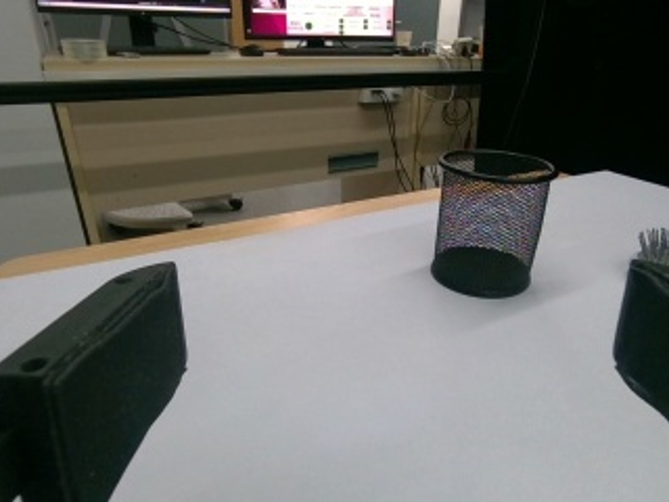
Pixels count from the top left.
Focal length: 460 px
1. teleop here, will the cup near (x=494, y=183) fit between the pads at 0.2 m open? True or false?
true
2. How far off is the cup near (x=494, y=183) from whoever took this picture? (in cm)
31.5
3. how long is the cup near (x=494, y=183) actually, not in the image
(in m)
0.124
